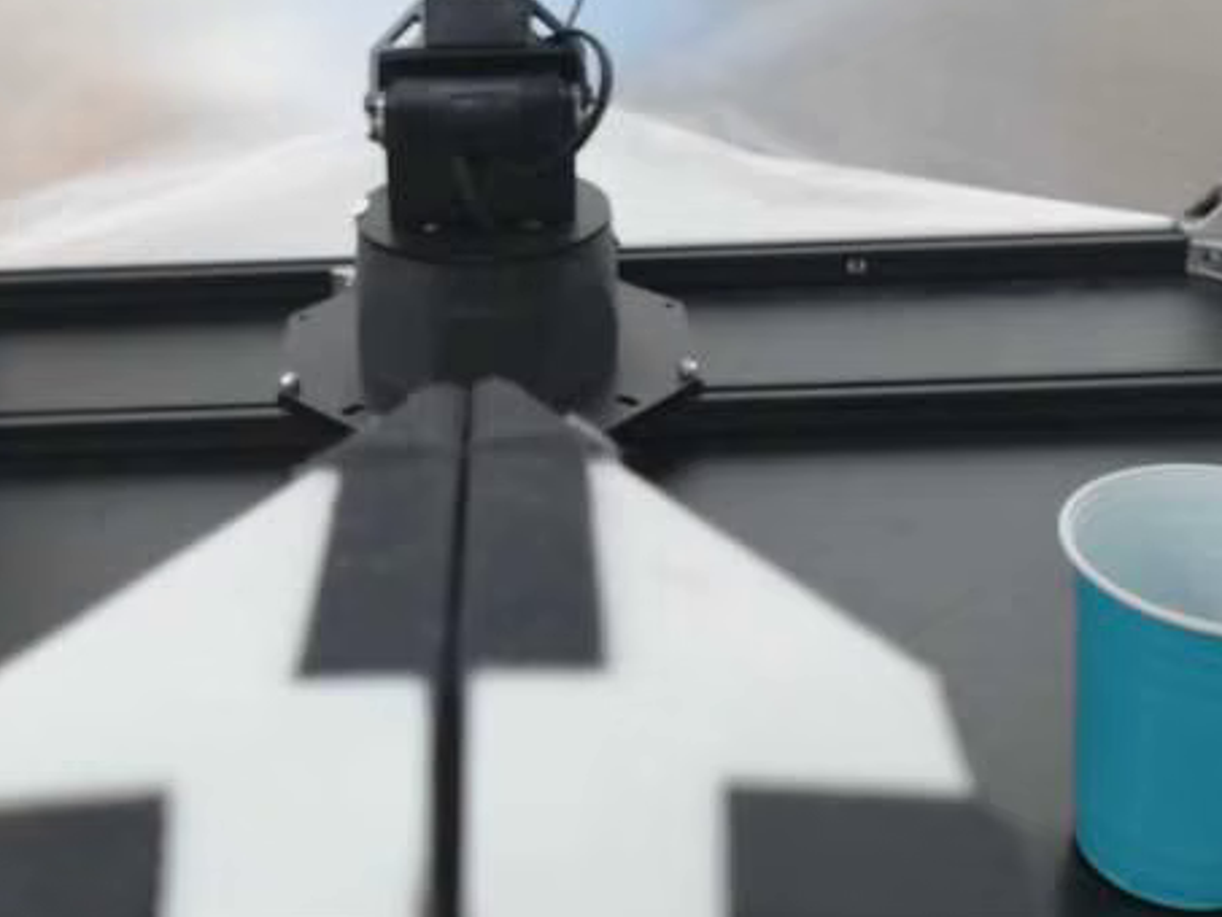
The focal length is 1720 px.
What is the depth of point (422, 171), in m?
0.760
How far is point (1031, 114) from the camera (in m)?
1.025
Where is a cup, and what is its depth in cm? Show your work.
Location: (1193, 689)
Edge pixels: (1185, 465), (1185, 910)
Size in pixels = 910 − 465 = 445 px
Actual size ≈ 14.0 cm
Distance from the camera = focal length × actual size ÷ size in pixels = 1720 × 14.0 ÷ 445 = 54.1 cm
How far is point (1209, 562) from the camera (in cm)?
54.6
